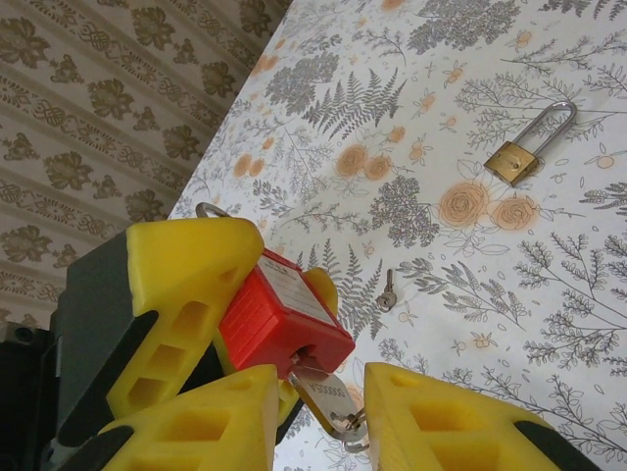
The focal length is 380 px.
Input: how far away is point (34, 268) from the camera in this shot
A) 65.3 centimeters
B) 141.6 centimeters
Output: A
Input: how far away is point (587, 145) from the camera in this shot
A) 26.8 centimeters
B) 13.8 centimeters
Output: A
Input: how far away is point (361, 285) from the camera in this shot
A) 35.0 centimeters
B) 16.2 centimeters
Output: A
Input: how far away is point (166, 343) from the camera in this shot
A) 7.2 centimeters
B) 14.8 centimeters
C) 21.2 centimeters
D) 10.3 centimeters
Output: D
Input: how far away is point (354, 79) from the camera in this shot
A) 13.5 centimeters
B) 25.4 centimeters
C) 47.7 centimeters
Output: C
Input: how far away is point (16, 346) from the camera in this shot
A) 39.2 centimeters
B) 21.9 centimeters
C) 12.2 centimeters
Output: C
